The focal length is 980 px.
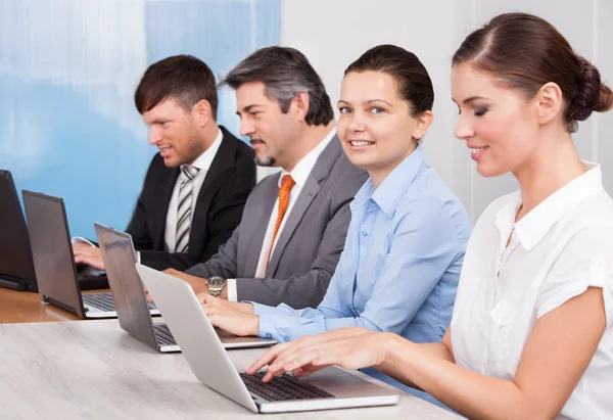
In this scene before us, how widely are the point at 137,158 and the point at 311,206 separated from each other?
290 centimetres

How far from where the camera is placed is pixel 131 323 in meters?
2.33

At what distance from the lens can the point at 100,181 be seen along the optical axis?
5.81 metres

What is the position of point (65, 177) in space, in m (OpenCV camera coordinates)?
(-1.40, -0.19, 5.73)

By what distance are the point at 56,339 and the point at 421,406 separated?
103 centimetres

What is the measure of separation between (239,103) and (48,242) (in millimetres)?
931

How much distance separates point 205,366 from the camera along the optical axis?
1.76 metres

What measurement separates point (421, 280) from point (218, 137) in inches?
78.8

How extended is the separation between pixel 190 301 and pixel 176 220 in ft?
8.14

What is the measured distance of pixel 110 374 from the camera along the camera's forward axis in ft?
6.44

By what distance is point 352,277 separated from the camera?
2525mm

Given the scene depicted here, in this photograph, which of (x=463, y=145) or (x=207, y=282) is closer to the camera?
(x=207, y=282)

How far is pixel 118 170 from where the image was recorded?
5840 millimetres

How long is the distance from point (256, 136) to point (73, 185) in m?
2.60

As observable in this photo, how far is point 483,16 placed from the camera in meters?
5.24

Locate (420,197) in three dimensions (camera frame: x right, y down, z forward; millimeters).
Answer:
(284, -31, 2453)

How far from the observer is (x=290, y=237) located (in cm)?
319

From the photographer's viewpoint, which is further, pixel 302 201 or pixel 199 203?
pixel 199 203

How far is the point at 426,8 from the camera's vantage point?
564 cm

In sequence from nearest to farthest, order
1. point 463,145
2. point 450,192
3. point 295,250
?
point 450,192, point 295,250, point 463,145

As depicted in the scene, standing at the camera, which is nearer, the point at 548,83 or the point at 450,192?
the point at 548,83

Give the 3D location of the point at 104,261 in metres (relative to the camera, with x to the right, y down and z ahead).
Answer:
(-0.51, 0.13, 2.47)

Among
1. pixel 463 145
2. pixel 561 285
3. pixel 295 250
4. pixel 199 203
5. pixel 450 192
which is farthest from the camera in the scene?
pixel 463 145
